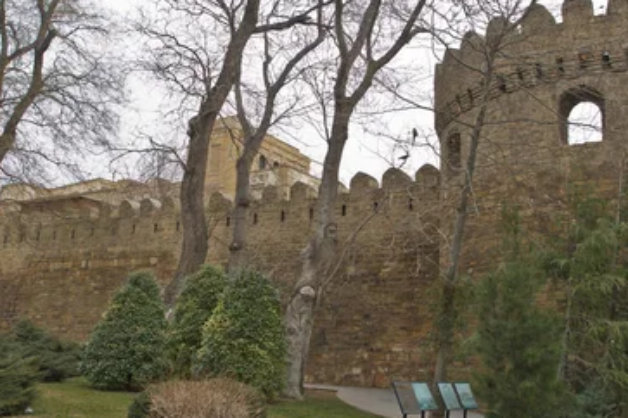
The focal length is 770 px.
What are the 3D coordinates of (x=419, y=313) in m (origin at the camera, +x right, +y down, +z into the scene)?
(2.42, 2.40, 17.58)

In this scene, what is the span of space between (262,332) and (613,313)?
5.58 meters

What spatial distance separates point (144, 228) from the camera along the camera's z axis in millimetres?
23906

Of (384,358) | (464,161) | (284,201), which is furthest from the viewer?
(284,201)

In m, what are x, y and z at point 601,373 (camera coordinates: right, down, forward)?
(3.24, 1.86, 8.62)

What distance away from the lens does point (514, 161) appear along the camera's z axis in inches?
563

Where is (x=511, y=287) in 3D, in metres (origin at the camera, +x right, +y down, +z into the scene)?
(1.83, 0.73, 7.07)

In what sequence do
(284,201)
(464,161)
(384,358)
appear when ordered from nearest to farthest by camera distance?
1. (464,161)
2. (384,358)
3. (284,201)

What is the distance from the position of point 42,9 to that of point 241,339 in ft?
38.6

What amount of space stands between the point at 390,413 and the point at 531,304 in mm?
6201

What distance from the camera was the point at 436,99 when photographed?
53.4 feet

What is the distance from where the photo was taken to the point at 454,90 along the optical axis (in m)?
15.7

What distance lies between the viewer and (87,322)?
24233mm

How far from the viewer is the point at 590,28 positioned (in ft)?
45.6

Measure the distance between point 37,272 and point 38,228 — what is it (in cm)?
153

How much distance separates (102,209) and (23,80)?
6.38 metres

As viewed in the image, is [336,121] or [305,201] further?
[305,201]

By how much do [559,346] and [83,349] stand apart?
1058cm

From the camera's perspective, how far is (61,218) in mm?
26266

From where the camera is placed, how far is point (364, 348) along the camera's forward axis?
1818cm

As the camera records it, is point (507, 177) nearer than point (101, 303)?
Yes

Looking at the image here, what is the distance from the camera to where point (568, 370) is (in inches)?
358
